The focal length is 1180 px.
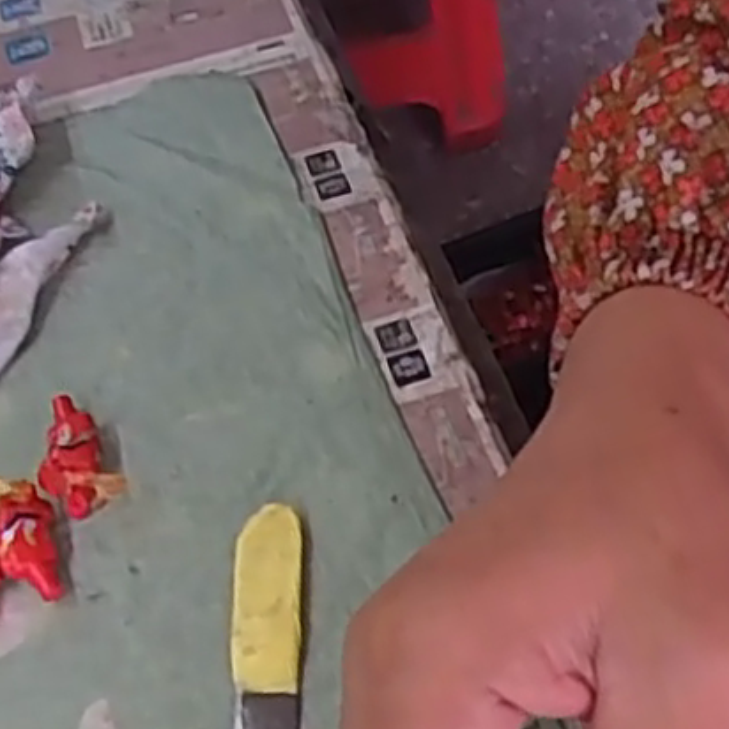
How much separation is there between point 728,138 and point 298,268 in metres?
0.18

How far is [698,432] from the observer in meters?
0.24

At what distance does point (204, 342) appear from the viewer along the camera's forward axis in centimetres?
42.3

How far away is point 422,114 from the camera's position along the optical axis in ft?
4.82

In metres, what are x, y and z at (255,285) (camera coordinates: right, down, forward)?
(-0.040, -0.029, 0.436)

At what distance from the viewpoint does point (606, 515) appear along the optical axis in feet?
0.74

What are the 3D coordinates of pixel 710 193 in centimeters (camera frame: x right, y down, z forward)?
(8.7, -4.3, 29.3)

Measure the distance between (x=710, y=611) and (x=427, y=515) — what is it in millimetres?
157

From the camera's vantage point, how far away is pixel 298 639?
0.35m

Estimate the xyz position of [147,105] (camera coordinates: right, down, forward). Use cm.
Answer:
(-9.3, -11.2, 50.2)

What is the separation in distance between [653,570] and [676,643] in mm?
13

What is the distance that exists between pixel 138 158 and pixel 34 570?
19.4 cm

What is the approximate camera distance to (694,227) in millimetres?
293

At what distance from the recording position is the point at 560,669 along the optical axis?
0.718ft

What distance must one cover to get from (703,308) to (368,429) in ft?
0.47

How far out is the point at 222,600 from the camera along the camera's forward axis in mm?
360

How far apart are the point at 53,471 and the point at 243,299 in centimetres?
9.6

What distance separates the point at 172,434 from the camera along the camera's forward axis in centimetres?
39.8
